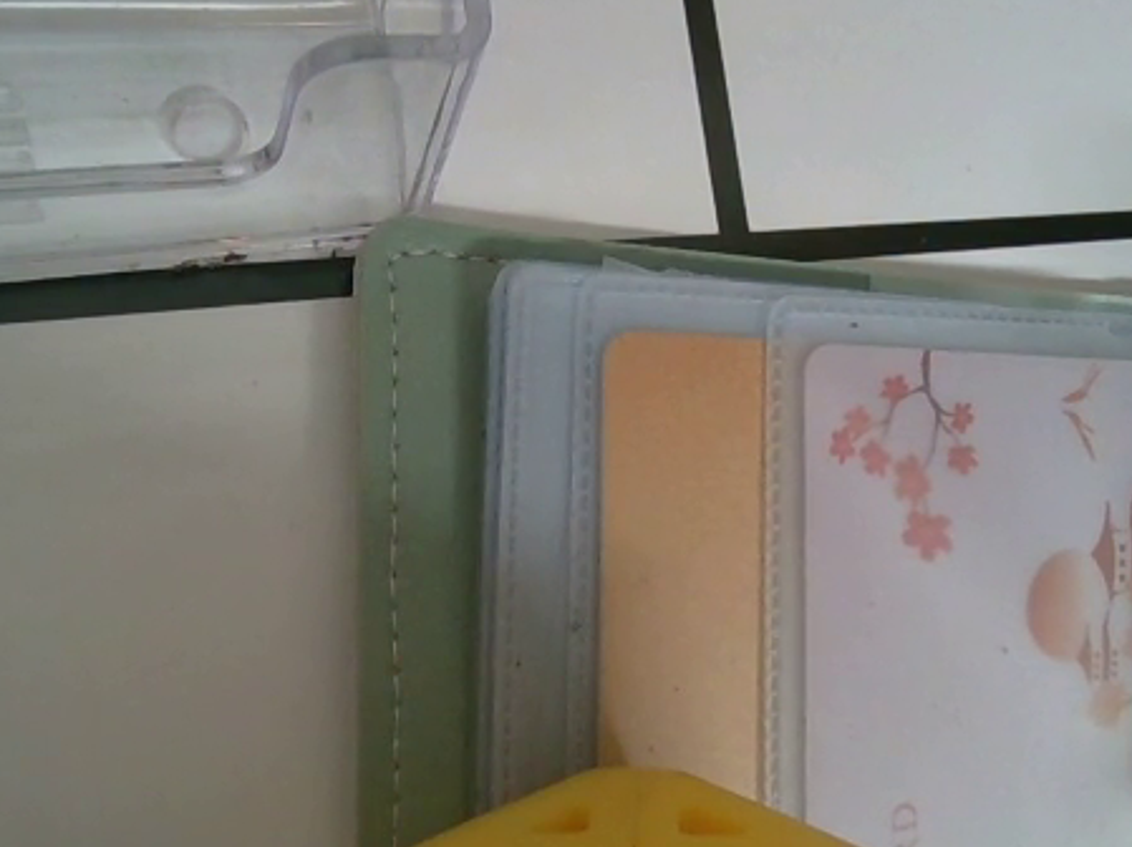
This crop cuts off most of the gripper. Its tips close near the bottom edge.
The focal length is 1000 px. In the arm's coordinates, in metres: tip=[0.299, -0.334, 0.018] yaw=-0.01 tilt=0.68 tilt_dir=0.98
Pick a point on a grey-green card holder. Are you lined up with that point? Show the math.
Grey-green card holder: at (414, 581)
Where the gripper would land, going straight down: (591, 795)
Error right in the image ≈ -0.019 m
Error up in the image ≈ 0.023 m
Image right, in the arm's axes = (cos(yaw), sin(yaw)) = (cos(-0.01), sin(-0.01)) = (1.000, -0.010)
Image up, in the arm's axes = (-sin(yaw), cos(yaw)) = (0.010, 1.000)
Move = error right × image right + error up × image up = -0.019 × (1.000, -0.010) + 0.023 × (0.010, 1.000) = (-0.019, 0.023) m
Target = tip + move = (0.299, -0.334) + (-0.019, 0.023) = (0.280, -0.311) m
Distance to move = √((-0.019)² + 0.023²) = 0.030 m
Lined up (within 0.02 m)? 0.030 ≥ 0.02, so no
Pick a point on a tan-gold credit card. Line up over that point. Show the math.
Tan-gold credit card: at (684, 530)
Where the gripper would land, going straight down: (591, 795)
Error right in the image ≈ 0.006 m
Error up in the image ≈ 0.027 m
Image right, in the arm's axes = (cos(yaw), sin(yaw)) = (cos(-0.01), sin(-0.01)) = (1.000, -0.010)
Image up, in the arm's axes = (-sin(yaw), cos(yaw)) = (0.010, 1.000)
Move = error right × image right + error up × image up = 0.006 × (1.000, -0.010) + 0.027 × (0.010, 1.000) = (0.006, 0.027) m
Target = tip + move = (0.299, -0.334) + (0.006, 0.027) = (0.305, -0.307) m
Distance to move = √(0.006² + 0.027²) = 0.028 m
Lined up to begin with (within 0.02 m)? 0.028 ≥ 0.02, so no
